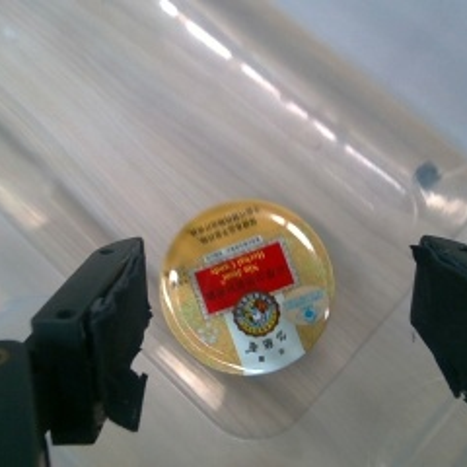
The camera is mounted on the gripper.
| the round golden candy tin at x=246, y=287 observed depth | 16.6 centimetres. |
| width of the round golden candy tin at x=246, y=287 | 6.8 centimetres. |
